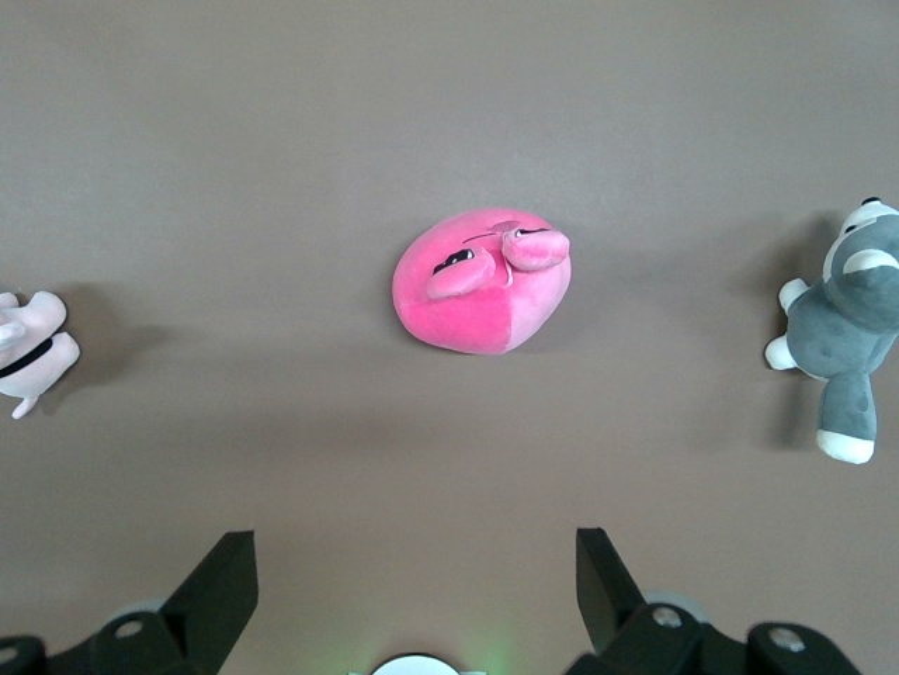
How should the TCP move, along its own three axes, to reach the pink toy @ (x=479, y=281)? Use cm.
Right 3.7 cm; up 7.3 cm; forward 31.5 cm
